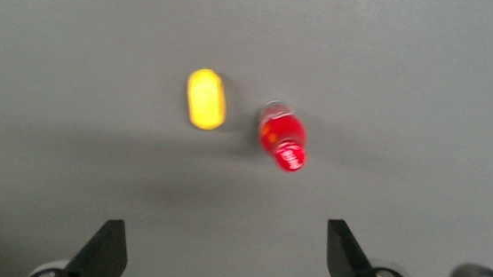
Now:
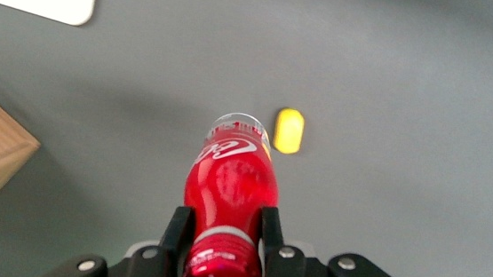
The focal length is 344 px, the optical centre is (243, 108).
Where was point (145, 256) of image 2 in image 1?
on the gripper
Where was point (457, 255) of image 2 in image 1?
[462, 215]
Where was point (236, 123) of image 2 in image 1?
moved
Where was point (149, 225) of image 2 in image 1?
[54, 254]
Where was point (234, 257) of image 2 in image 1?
moved
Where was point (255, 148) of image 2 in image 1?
moved
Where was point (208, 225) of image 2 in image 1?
moved
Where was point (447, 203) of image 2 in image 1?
[431, 148]
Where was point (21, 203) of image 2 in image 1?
out of view
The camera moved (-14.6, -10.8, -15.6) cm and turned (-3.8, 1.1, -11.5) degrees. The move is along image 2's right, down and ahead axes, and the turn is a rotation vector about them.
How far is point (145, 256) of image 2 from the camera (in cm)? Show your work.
In image 1: it moves with the camera, so can't triangulate
Depth ≈ 10.7 cm
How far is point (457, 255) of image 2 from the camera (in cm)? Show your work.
In image 1: (462, 215)
Lens distortion: small
Corrected for the turn = (462, 215) rotated by (3.8, -1.1, 11.5) degrees = (426, 229)
Shift in x = 426 - 457 = -31 px
Pixels from centre = 426 - 243 = 183 px
Depth = (focal length · move right - pixels from centre · move ahead) / shift = (344 · (-14.6) - 183 · (-15.6)) / (-31) = (-5022.4 - (-2854.8)) / (-31) = -2167.6 / (-31) = 69.9 cm
